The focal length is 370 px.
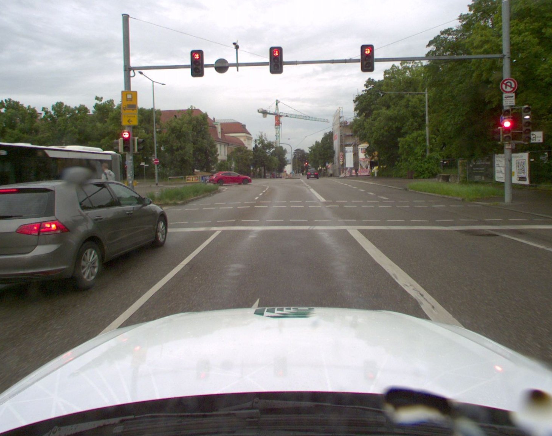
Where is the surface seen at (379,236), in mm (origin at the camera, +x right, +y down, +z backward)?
(2219, 369, -7992)

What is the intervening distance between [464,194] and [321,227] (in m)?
10.9

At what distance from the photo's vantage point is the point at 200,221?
1096 cm

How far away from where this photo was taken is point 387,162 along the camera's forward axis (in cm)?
5095

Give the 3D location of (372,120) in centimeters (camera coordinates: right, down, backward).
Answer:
(1221, -1224, -4545)

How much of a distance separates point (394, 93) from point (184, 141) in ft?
107

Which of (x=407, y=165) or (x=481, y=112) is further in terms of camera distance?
(x=407, y=165)

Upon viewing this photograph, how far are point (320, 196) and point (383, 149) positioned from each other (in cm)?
2927

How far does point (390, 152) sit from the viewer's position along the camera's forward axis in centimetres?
4536

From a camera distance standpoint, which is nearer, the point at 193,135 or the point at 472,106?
the point at 472,106

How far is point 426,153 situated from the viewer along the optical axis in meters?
39.0

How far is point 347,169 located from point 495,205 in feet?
207

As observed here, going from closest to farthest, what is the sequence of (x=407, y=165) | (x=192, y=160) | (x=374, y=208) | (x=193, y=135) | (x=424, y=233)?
(x=424, y=233) → (x=374, y=208) → (x=407, y=165) → (x=192, y=160) → (x=193, y=135)

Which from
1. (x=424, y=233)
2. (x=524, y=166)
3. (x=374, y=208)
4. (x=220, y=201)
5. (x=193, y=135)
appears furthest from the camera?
(x=193, y=135)

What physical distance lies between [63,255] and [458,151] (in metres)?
28.6

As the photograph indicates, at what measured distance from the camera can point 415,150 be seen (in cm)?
4040

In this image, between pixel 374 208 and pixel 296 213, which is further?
pixel 374 208

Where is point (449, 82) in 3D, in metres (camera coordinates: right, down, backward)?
(11.86, -9.08, -23.97)

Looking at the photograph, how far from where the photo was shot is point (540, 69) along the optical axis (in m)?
14.0

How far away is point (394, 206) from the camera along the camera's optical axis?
14.2 m

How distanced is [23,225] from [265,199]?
13.9 metres

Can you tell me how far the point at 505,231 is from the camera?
8641 mm

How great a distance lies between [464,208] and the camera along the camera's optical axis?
1326 centimetres
